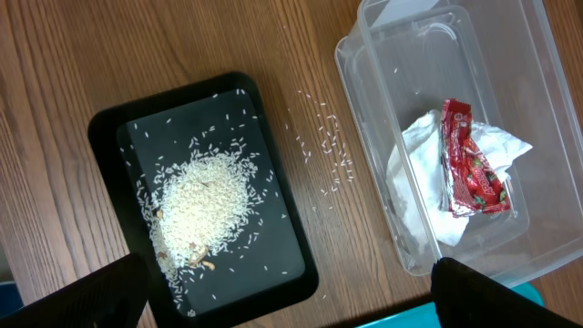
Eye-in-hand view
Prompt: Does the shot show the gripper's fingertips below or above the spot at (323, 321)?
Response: Above.

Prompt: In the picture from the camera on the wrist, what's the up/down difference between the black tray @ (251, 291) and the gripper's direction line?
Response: 0.231 meters down.

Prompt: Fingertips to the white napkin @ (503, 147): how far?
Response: Approximately 0.355 meters.

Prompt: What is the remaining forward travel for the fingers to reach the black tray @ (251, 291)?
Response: Approximately 0.191 meters.

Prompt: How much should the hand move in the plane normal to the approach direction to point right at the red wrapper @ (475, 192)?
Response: 0.206 meters to the right, then 0.102 meters down.

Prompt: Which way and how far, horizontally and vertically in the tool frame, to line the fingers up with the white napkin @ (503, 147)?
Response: 0.247 meters to the right, then 0.060 meters down.

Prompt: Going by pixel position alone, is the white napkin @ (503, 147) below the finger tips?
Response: No.

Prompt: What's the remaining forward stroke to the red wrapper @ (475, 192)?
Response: Approximately 0.215 meters.

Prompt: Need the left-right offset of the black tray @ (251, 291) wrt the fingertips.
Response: 0.051 meters to the left.

